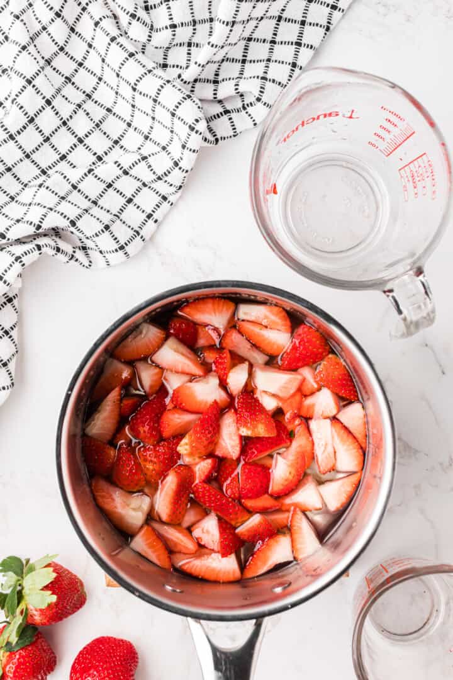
Prompt: What's your best estimate of how long the strawberry half located at <208, 566> is?
Response: about 44 mm

Prompt: Width of the stainless steel saucepan located at <244, 591> please.
Response: about 192 mm

Prompt: Can you estimate how wide the measuring cup handle located at <411, 303> actually is?
Response: about 24 mm

